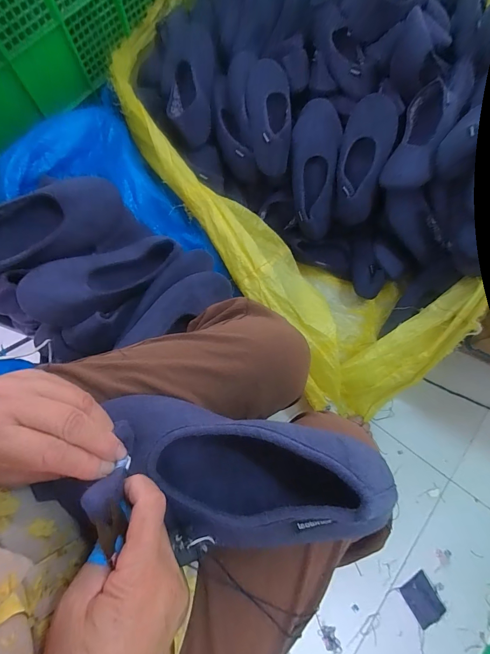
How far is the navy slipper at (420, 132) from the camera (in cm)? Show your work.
Edge pixels: (460, 61), (398, 189)
Actual size parallel to the image plane ≈ 30.0 cm
Size in pixels = √((460 - 398)² + (189 - 61)²) = 142 px
Focal length ≈ 320 px
Distance = focal length × actual size / size in pixels = 320 × 30.0 / 142 = 67.6 cm
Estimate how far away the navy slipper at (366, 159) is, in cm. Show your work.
Edge pixels: (384, 94), (341, 223)
Actual size parallel to the image plane ≈ 29.3 cm
Size in pixels = √((384 - 341)² + (223 - 94)²) = 136 px
Distance = focal length × actual size / size in pixels = 320 × 29.3 / 136 = 68.9 cm
